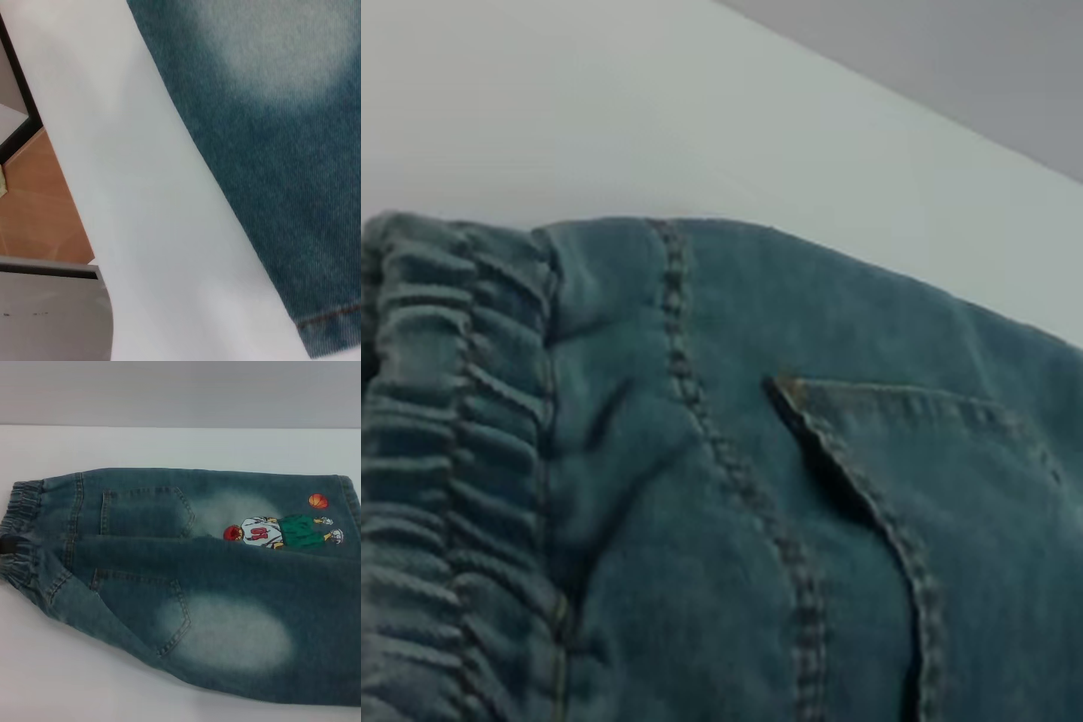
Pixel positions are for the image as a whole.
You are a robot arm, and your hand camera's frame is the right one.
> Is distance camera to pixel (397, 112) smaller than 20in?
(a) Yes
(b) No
a
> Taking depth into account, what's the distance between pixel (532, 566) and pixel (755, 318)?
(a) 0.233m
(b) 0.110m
b
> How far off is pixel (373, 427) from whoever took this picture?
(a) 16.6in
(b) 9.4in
b
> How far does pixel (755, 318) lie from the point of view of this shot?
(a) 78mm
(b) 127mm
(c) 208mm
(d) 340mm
d
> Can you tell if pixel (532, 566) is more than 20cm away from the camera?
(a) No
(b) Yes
b
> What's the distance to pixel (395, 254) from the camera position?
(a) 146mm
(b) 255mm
b
